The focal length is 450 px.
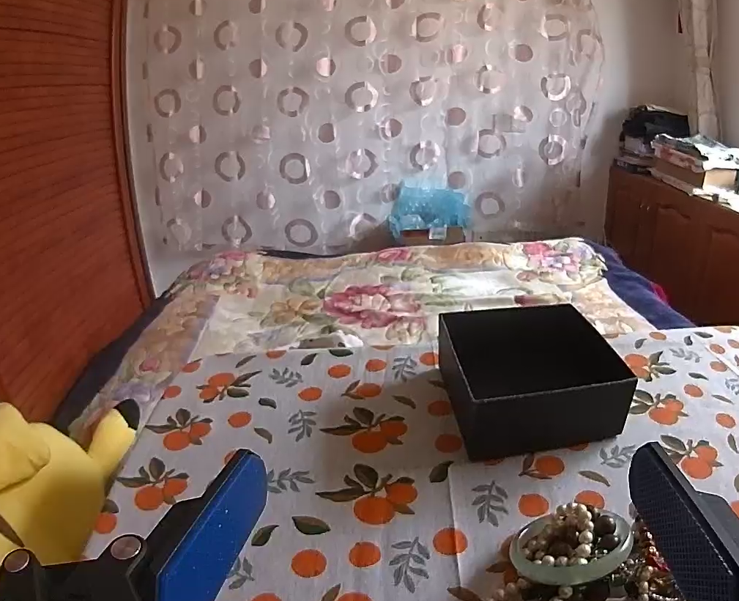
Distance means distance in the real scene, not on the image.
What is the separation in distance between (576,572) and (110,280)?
4.029 ft

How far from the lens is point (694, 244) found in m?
1.471

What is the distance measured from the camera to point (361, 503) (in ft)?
0.910

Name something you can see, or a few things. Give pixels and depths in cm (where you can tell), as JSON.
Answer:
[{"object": "floral quilt", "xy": [392, 287], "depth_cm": 131.4}, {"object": "pale green bangle", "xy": [573, 558]}, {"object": "wooden wardrobe", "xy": [12, 155]}, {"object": "yellow plush toy", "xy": [12, 514]}]

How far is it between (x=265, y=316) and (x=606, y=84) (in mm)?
1991

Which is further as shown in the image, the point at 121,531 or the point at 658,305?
the point at 658,305

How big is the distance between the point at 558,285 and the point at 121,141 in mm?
1367

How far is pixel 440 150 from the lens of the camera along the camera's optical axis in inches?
82.36

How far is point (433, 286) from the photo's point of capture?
1312mm

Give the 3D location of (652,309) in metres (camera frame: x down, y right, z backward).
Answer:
(0.018, 0.779, -1.071)

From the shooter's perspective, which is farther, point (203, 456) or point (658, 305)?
point (658, 305)

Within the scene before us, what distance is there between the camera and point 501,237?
7.218 feet

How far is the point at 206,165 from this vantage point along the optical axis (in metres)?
2.043

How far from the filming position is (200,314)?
113.7 centimetres

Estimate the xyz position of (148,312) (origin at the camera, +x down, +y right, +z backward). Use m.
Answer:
(0.027, -0.640, -1.185)

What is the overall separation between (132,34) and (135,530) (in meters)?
2.339

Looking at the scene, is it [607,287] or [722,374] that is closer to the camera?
[722,374]

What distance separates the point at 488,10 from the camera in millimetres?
1768
